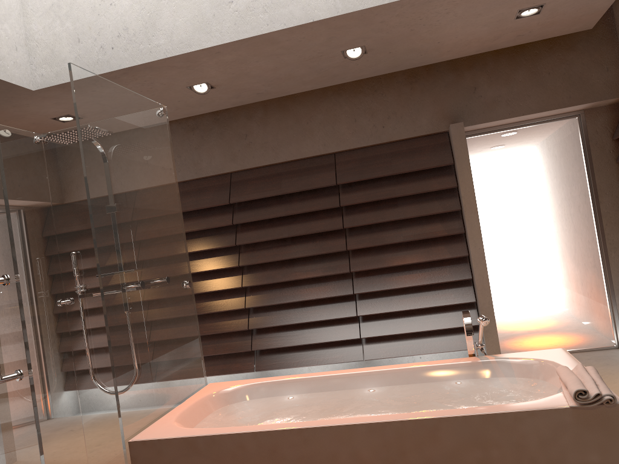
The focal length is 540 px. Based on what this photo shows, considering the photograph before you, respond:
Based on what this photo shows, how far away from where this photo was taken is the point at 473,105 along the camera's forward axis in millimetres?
4403

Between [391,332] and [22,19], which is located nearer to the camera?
[22,19]

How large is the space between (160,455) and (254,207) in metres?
2.76

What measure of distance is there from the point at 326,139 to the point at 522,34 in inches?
67.7

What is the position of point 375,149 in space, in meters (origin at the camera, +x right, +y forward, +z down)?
(0.57, 4.64, -0.71)

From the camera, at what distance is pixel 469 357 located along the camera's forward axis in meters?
2.89

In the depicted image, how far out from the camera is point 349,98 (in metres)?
4.62

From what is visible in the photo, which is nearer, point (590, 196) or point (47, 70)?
point (47, 70)

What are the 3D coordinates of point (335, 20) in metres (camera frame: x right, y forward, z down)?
(0.15, 3.12, -1.23)

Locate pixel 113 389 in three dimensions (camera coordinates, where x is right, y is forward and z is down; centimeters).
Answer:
(-123, 335, 99)

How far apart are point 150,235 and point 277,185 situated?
202 cm

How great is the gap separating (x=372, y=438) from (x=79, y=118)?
186 cm

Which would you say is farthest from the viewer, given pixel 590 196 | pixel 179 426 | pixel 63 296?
pixel 590 196

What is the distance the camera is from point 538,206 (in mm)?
4564

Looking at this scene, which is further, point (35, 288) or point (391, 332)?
point (391, 332)

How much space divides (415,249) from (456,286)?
0.44 meters

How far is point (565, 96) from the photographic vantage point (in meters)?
4.25

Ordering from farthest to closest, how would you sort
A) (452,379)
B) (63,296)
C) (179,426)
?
(63,296), (452,379), (179,426)

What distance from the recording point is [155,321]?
2762 millimetres

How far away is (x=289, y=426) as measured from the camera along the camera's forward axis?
2.21 meters

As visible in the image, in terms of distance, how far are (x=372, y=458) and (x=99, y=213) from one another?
1.58 metres

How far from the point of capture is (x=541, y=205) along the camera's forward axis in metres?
4.56

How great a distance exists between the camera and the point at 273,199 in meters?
4.79
